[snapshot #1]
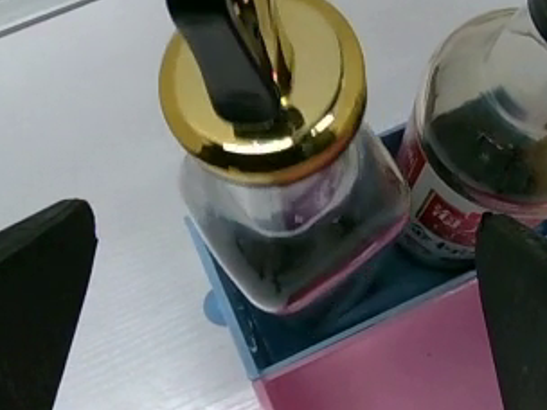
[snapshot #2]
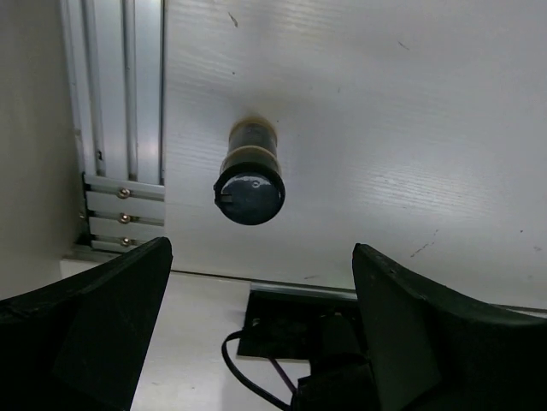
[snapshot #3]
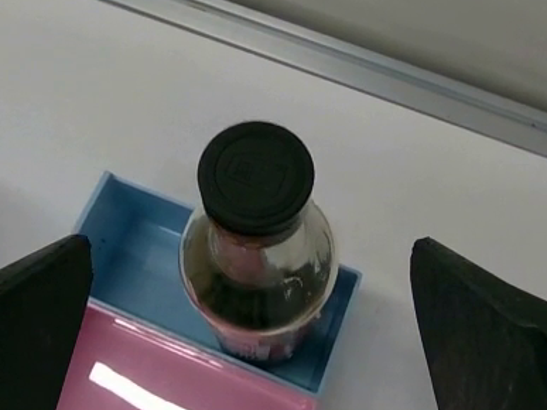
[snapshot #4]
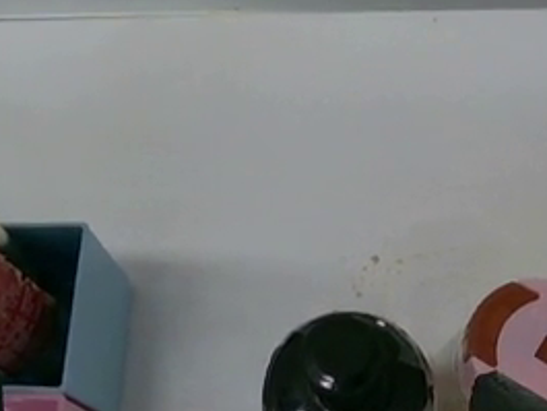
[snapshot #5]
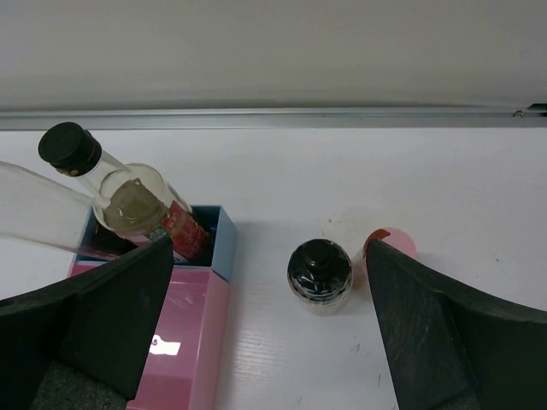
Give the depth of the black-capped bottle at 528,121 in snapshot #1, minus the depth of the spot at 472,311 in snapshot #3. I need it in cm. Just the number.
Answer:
8.1
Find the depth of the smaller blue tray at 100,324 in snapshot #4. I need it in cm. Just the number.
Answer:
35.7
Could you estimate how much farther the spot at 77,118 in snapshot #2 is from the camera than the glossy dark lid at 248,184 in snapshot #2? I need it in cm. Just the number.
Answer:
10.6
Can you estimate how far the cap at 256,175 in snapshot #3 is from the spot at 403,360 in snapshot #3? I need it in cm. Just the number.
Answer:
27.0
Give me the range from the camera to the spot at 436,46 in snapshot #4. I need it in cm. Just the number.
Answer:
44.7
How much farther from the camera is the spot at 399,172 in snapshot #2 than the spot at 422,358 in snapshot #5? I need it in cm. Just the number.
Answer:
21.6
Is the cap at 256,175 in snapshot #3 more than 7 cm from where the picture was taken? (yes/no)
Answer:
yes
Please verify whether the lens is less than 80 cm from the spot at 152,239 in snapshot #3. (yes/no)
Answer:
yes
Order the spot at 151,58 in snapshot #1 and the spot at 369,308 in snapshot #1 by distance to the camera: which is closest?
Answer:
spot at 369,308 in snapshot #1
